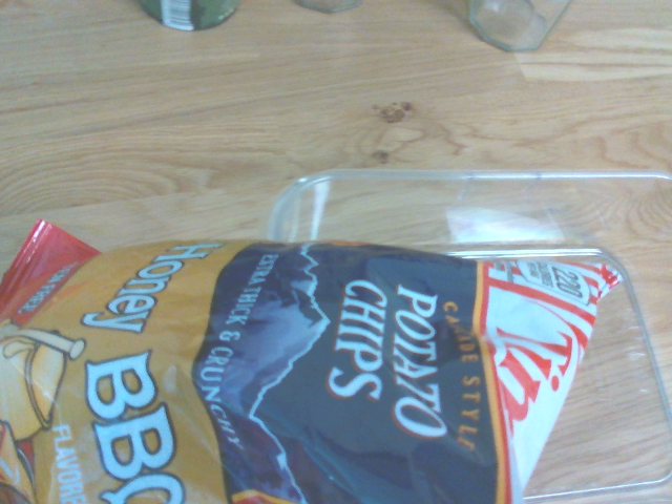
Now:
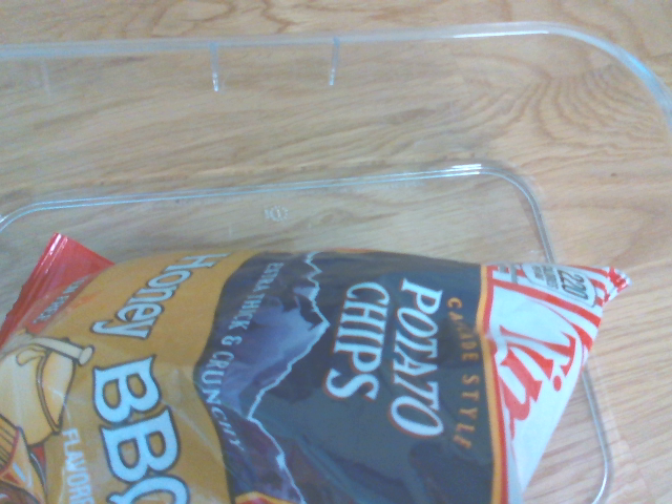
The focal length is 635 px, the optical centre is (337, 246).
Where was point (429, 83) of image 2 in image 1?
[555, 191]
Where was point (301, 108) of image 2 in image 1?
[474, 203]
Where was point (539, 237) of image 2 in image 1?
[631, 300]
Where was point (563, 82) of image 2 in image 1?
[641, 196]
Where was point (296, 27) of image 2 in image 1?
[467, 149]
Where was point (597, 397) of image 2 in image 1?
[671, 406]
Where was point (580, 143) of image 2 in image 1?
[654, 239]
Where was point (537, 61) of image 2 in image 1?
[624, 181]
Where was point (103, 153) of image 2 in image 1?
[354, 226]
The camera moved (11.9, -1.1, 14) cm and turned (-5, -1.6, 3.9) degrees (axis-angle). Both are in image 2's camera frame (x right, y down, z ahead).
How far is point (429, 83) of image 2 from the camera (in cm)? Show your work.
Same point in image 1: (555, 191)
Lens distortion: small
Corrected for the turn = (555, 191) rotated by (5, 1.6, -3.9) degrees = (572, 118)
Shift in x = 572 - 429 = 143 px
Pixels from centre = 572 - 337 = 235 px
Depth = (focal length * move right - pixels from centre * move ahead) / shift = (635 * 11.9 - 235 * 14) / 143 = (7556.5 - 3290) / 143 = 4266.5 / 143 = 29.8 cm
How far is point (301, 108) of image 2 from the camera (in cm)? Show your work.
Same point in image 1: (474, 203)
Lens distortion: small
Corrected for the turn = (474, 203) rotated by (5, 1.6, -3.9) degrees = (489, 136)
Shift in x = 489 - 301 = 188 px
Pixels from centre = 489 - 337 = 152 px
Depth = (focal length * move right - pixels from centre * move ahead) / shift = (635 * 11.9 - 152 * 14) / 188 = (7556.5 - 2128) / 188 = 5428.5 / 188 = 28.9 cm
